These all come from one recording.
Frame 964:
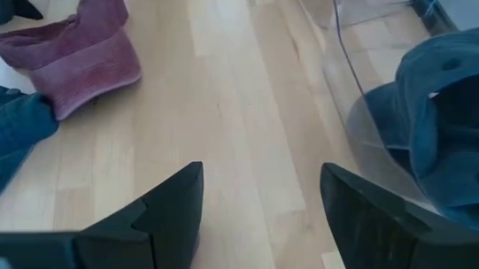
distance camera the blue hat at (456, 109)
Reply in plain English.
In camera coordinates, the blue hat at (456, 109) has a depth of 22.2 cm.

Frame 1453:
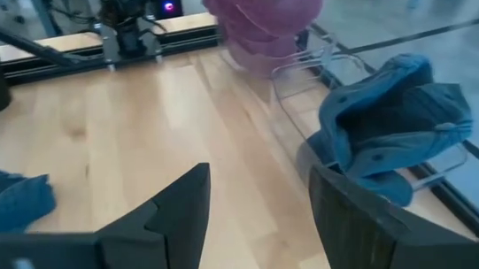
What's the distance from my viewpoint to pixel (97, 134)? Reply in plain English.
Relative to the camera, pixel (97, 134) sits at a depth of 50.8 cm.

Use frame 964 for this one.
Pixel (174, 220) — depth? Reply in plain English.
Measured from the camera, pixel (174, 220) is 7.2 cm away.

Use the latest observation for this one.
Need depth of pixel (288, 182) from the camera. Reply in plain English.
Measured from the camera, pixel (288, 182) is 44.8 cm away.

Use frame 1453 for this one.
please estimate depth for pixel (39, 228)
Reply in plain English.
In camera coordinates, pixel (39, 228) has a depth of 38.6 cm.

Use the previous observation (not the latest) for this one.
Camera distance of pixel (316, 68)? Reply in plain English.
From where the picture was taken, pixel (316, 68) is about 39.8 cm away.

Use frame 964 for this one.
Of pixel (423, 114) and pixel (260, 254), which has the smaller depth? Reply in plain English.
When pixel (423, 114) and pixel (260, 254) are compared by distance to the camera, the closer is pixel (423, 114).

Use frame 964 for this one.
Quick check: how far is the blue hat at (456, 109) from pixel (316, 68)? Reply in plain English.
distance from the blue hat at (456, 109) to pixel (316, 68) is roughly 19.9 cm

